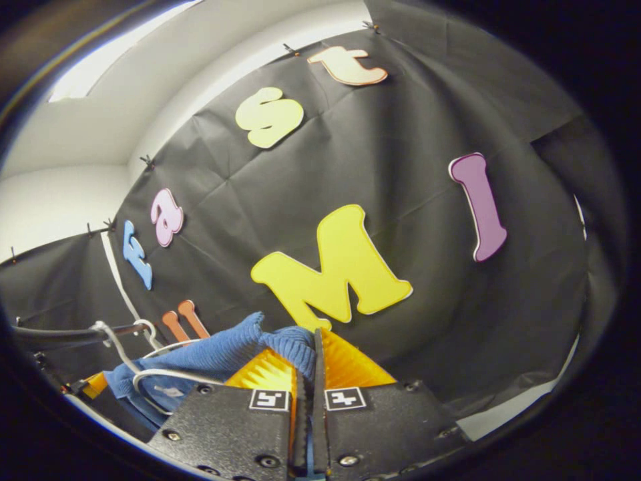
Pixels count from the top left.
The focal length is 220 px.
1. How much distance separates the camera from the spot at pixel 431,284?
The depth is 46.6 cm.
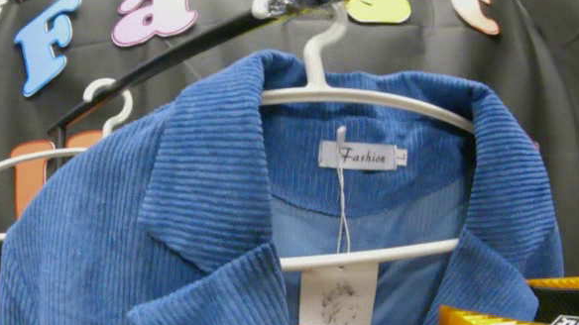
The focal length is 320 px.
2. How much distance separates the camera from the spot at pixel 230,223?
The depth is 11.9 cm.
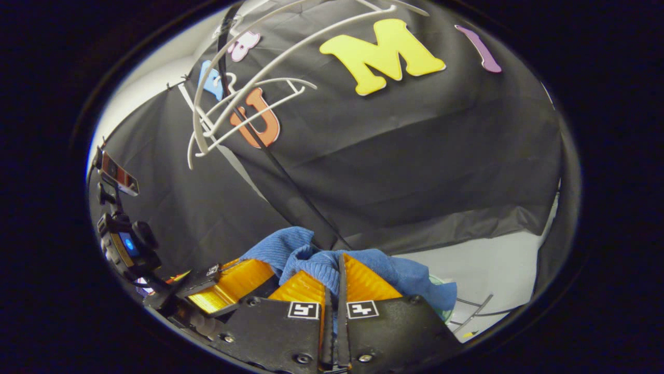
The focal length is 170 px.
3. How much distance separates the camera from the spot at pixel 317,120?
The depth is 58.9 cm.
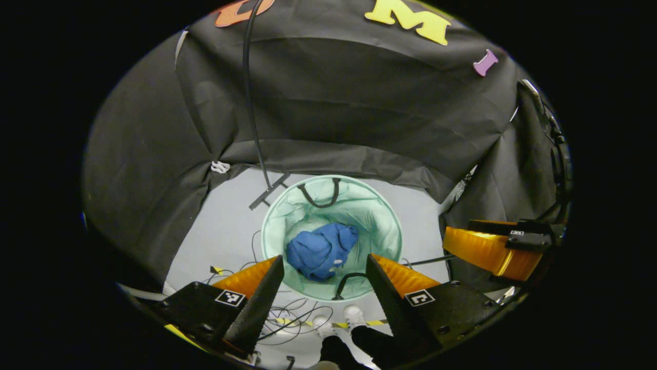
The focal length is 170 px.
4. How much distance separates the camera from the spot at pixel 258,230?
The depth is 72.3 cm.
